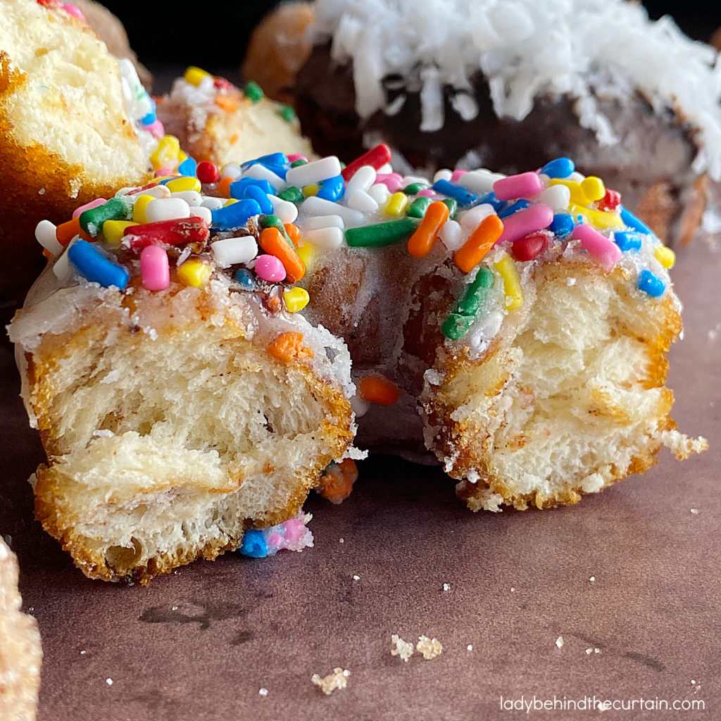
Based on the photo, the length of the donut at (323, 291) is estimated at 6.9 centimetres.
